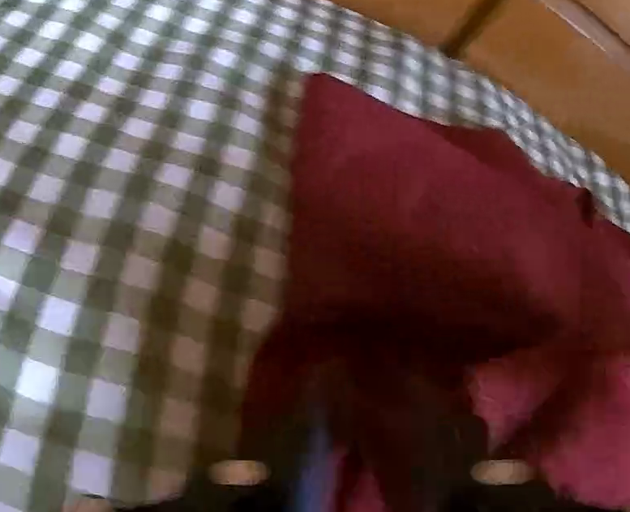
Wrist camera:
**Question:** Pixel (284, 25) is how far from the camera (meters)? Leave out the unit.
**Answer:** 0.368

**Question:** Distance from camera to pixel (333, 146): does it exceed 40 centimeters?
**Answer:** no

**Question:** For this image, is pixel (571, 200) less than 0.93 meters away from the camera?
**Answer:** yes

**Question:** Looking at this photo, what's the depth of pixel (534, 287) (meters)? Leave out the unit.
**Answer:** 0.291

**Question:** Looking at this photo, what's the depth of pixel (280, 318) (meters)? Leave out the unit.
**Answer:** 0.233

